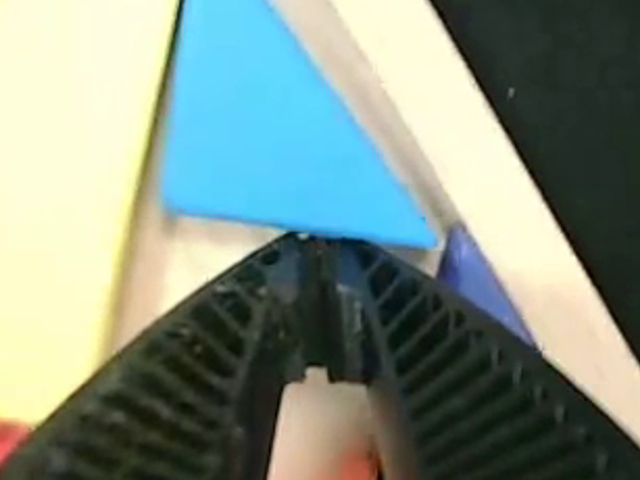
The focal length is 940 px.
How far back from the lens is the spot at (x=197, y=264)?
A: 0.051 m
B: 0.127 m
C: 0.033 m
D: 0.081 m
B
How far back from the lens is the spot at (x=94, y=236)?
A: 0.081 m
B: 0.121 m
B
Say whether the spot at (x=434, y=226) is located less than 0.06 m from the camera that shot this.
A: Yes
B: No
B
